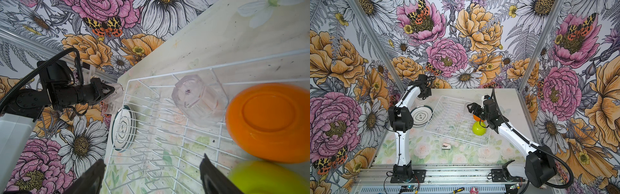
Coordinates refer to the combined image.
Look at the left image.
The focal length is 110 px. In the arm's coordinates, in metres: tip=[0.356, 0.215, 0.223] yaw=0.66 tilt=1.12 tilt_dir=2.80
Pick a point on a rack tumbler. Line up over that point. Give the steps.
Rack tumbler: pixel (198, 100)
Spot straight below the gripper: (226, 155)
Gap right in the picture ~ 0.007 m, after correcting for the viewing angle (in raw pixels, the point is left of the landing spot)
Gap up in the picture ~ 0.083 m
Picture right, in the arm's axes = (cos(yaw), sin(yaw)) = (cos(0.66), sin(0.66)) = (0.790, 0.613)
Picture up, in the arm's axes = (-sin(yaw), cos(yaw)) = (-0.613, 0.790)
Move = gap right * picture right + gap up * picture up = 0.007 * (0.790, 0.613) + 0.083 * (-0.613, 0.790) = (-0.045, 0.070) m
Goal = tip + move = (0.356, 0.215) + (-0.045, 0.070) = (0.311, 0.285) m
Length of the move = sqrt((-0.045)**2 + 0.070**2) = 0.083 m
Lined up to begin with (within 0.02 m)? 0.083 >= 0.02, so no
